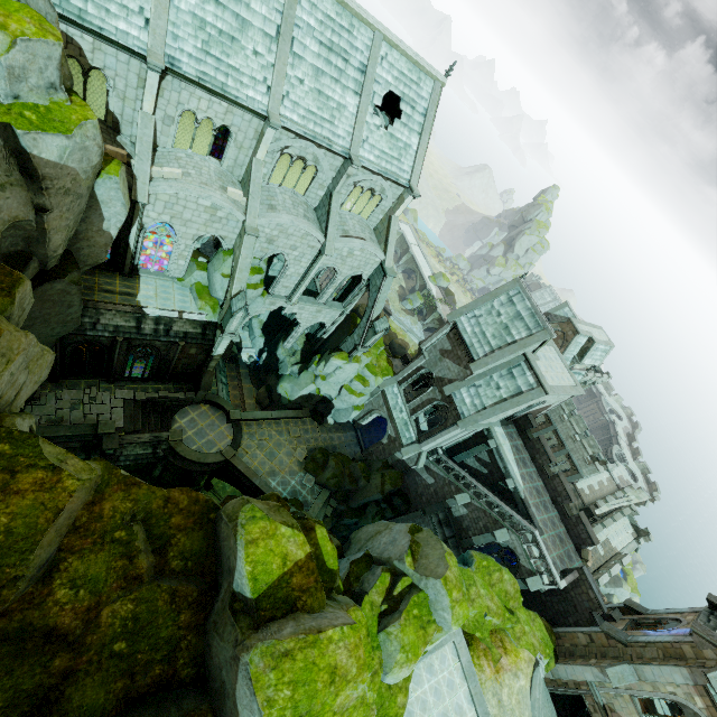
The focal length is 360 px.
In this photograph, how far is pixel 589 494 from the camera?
51.6 meters

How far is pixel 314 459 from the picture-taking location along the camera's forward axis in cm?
3353

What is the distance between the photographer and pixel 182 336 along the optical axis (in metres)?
24.8

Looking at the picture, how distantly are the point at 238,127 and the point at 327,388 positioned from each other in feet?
70.9

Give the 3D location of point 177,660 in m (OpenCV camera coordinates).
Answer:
(-5.03, 8.39, 9.96)

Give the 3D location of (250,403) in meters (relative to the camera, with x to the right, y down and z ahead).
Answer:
(-12.66, 5.31, 41.97)

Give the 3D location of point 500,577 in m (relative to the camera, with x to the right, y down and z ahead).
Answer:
(9.10, 14.07, 23.03)

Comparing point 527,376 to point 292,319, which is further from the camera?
point 292,319

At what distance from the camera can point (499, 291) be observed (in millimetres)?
28531

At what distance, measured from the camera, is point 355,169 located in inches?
1010

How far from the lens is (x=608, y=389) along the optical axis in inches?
3041

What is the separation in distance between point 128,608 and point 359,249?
24.5 metres

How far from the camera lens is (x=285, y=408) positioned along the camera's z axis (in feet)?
127

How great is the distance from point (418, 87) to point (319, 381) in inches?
956

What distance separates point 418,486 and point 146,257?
1324 inches

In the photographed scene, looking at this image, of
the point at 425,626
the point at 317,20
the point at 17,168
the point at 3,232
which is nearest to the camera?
the point at 17,168

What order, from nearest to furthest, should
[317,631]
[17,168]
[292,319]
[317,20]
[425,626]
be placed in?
[317,631] < [17,168] < [425,626] < [317,20] < [292,319]

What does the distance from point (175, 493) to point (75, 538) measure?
2.84 meters

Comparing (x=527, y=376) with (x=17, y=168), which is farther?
(x=527, y=376)

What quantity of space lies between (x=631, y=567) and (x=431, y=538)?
68.8 meters

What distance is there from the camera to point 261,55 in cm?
1975

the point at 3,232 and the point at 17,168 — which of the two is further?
the point at 3,232

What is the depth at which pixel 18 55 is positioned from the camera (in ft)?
32.1
